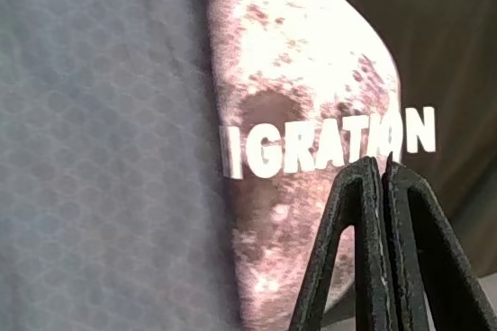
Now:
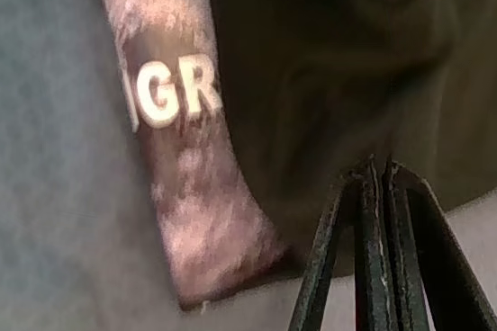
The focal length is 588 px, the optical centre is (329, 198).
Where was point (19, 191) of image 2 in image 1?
[105, 235]
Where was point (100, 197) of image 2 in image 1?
[174, 240]
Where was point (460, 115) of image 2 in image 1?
out of view
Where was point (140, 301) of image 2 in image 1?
out of view
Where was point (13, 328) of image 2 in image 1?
out of view
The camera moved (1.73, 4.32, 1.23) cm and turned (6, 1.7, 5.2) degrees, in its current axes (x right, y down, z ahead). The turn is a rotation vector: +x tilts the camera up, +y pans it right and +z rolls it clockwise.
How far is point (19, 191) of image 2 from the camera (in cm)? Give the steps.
Same point in image 1: (105, 235)
Lens distortion: small
With the camera's turn undone = (105, 235) rotated by (-6, -1.7, -5.2) degrees = (89, 320)
Parallax in y = 320 - 191 = 129 px
Pixels from centre = 320 - 198 = 122 px
Depth = (focal length × move down - pixels from centre × move ahead) / parallax = (588 × 4.32 - 122 × 1.23) / 129 = (2540.16 - 150.06) / 129 = 2390.1 / 129 = 18.5 cm
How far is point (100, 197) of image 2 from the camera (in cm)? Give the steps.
Same point in image 1: (174, 240)
Lens distortion: small
With the camera's turn undone = (174, 240) rotated by (-6, -1.7, -5.2) degrees = (160, 318)
Parallax in y = 318 - 197 = 121 px
Pixels from centre = 318 - 198 = 120 px
Depth = (focal length × move down - pixels from centre × move ahead) / parallax = (588 × 4.32 - 120 × 1.23) / 121 = (2540.16 - 147.6) / 121 = 2392.56 / 121 = 19.8 cm
